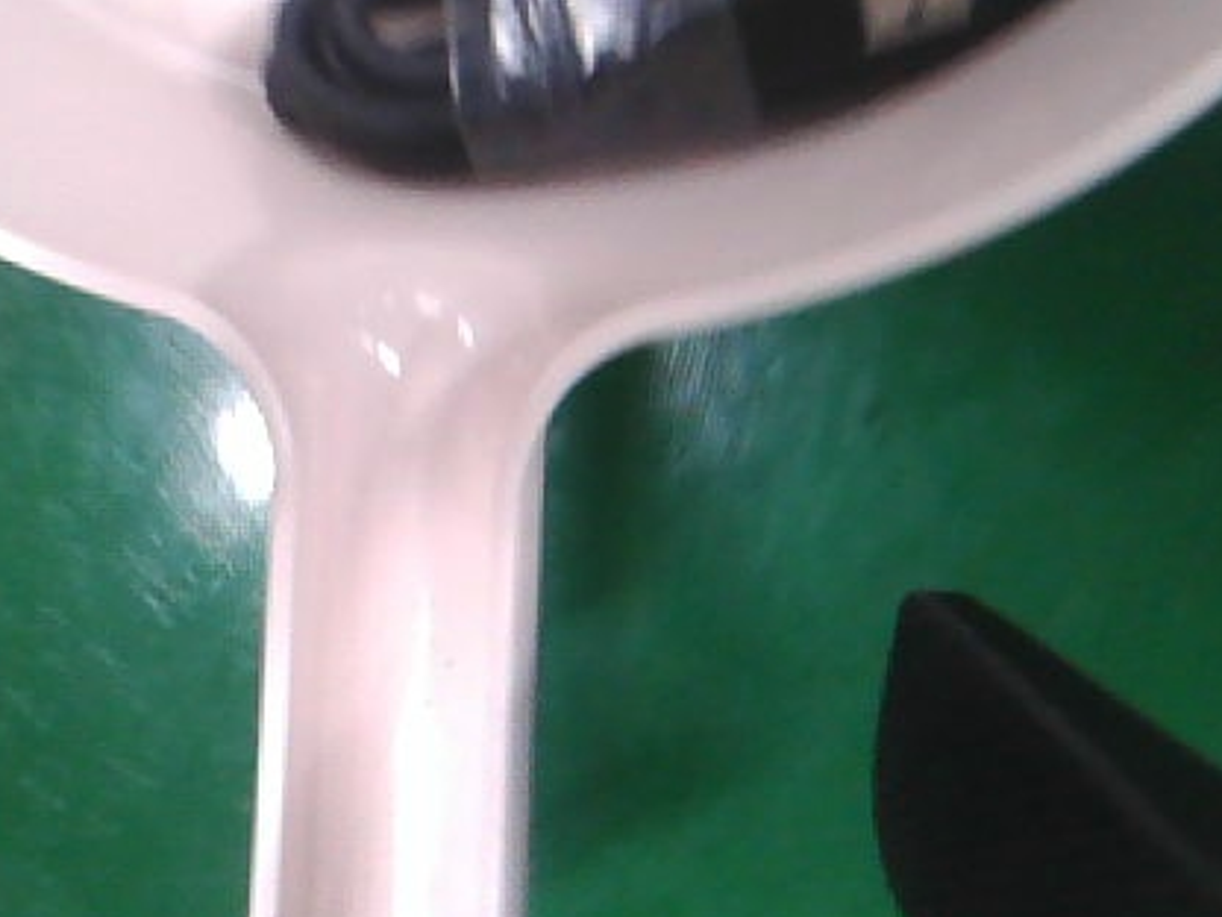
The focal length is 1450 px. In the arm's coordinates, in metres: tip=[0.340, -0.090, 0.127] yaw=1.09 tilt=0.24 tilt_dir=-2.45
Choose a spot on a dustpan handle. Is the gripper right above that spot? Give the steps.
Dustpan handle: at (398, 689)
Going straight down, the gripper lands at: (509, 528)
Error right in the picture ≈ -0.011 m
Error up in the picture ≈ -0.020 m
Picture right, in the arm's axes = (cos(yaw), sin(yaw)) = (cos(1.09), sin(1.09)) = (0.462, 0.887)
Picture up, in the arm's axes = (-sin(yaw), cos(yaw)) = (-0.887, 0.462)
Move = error right * picture right + error up * picture up = -0.011 * (0.462, 0.887) + (-0.020) * (-0.887, 0.462) = (0.013, -0.019) m
New position = tip + move = (0.340, -0.090) + (0.013, -0.019) = (0.353, -0.109) m
Length of the move = sqrt(0.013^2 + (-0.019)^2) = 0.023 m
Lined up (within 0.02 m)? 0.023 >= 0.02, so no
